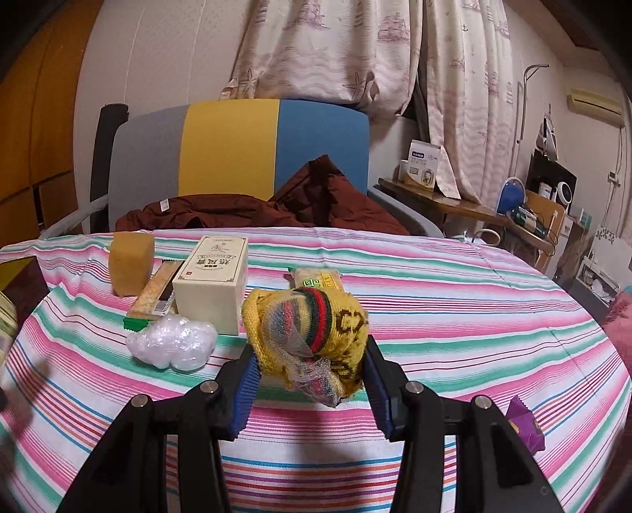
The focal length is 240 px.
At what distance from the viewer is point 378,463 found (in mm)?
107

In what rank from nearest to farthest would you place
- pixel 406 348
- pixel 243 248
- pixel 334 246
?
1. pixel 406 348
2. pixel 243 248
3. pixel 334 246

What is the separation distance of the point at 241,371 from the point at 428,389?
0.072 m

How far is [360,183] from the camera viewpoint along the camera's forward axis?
0.928 metres

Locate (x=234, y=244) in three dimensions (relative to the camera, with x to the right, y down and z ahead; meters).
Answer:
(-0.075, -0.030, 0.231)

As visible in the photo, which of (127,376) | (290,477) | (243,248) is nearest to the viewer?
(290,477)

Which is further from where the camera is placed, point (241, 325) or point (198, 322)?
point (241, 325)

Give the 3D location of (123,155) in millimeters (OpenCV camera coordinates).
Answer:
(-794, -511, 708)

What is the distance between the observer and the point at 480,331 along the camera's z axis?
0.723 feet

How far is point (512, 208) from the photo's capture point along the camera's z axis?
1.261 metres

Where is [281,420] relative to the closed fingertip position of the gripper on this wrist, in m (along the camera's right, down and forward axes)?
(-0.019, 0.055, 0.003)

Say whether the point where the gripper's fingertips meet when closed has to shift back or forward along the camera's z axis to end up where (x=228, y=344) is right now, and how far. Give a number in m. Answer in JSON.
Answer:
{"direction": "forward", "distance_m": 0.054}

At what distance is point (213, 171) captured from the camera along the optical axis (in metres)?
0.801

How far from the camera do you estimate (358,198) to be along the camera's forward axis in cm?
69.8

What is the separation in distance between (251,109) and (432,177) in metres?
0.863

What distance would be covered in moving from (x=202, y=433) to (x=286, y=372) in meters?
0.049

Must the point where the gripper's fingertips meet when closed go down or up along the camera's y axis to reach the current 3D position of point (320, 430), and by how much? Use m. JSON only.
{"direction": "down", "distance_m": 0.060}

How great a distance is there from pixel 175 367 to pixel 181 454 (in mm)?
120

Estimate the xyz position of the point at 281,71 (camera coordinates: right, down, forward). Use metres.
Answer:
(-0.121, -0.871, 0.761)

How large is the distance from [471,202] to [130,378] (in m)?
1.427

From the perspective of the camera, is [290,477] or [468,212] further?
[468,212]

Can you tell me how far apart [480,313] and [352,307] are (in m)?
0.247

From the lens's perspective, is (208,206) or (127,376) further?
(208,206)

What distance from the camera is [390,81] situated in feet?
2.469

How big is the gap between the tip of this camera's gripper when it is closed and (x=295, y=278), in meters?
0.132

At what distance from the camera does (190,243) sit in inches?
13.19

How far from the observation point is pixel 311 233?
15.95 inches
